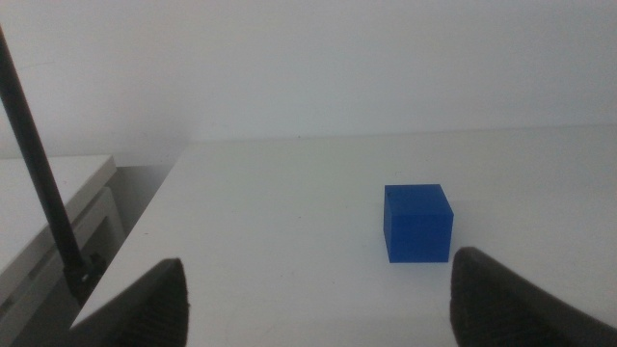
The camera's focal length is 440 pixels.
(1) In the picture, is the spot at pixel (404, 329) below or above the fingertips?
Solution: Below
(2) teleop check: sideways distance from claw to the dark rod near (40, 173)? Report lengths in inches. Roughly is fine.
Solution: Left: 10 inches
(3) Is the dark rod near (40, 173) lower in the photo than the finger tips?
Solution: No
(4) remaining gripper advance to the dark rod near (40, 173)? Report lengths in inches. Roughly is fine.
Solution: About 12 inches
